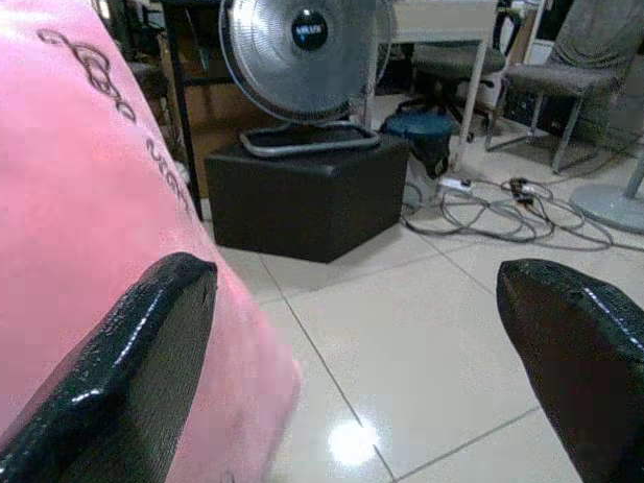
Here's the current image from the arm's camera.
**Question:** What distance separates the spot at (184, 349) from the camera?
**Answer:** 83 millimeters

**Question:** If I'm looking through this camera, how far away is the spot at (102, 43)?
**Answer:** 270 millimeters

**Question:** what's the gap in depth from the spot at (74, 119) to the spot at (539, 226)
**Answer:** 1203 millimeters

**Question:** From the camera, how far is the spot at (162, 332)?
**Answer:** 70 millimeters

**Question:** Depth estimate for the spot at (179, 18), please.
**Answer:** 1146 millimeters

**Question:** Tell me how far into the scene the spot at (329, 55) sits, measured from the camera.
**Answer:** 1083 millimeters

